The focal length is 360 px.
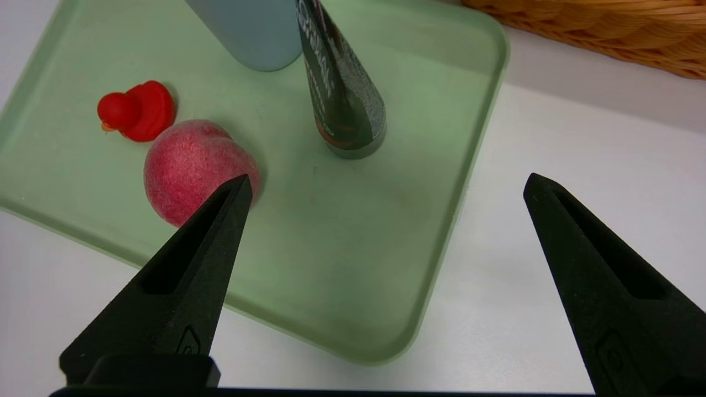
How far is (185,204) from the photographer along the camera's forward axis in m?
0.214

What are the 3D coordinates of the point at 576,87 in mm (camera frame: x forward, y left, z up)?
(266, -165, 85)

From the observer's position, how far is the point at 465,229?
256mm

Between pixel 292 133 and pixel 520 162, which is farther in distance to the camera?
pixel 292 133

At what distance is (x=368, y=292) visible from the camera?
0.833ft

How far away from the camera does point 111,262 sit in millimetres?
281

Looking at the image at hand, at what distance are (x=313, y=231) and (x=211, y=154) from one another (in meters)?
0.091

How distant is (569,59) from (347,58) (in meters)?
0.200

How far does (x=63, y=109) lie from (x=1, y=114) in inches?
1.95

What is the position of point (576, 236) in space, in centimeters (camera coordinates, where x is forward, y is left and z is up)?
(8.9, -5.5, -0.9)

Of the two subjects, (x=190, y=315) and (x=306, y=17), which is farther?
(x=306, y=17)

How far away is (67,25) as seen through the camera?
322 millimetres

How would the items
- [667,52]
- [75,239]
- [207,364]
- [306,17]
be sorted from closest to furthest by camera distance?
[207,364]
[306,17]
[667,52]
[75,239]

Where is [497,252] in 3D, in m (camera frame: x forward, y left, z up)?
(0.251, -0.100, -0.036)

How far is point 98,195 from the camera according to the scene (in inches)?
11.41

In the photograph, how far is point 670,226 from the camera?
0.242 meters

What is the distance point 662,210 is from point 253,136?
0.986 feet

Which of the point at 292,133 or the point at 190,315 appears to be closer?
the point at 190,315

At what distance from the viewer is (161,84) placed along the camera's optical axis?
0.279 m

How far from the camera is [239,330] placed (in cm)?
26.0

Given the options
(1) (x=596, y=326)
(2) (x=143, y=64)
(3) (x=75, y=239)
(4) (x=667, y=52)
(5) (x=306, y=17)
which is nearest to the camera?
(1) (x=596, y=326)

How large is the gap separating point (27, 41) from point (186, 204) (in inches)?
10.86

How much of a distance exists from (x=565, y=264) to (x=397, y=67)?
226mm
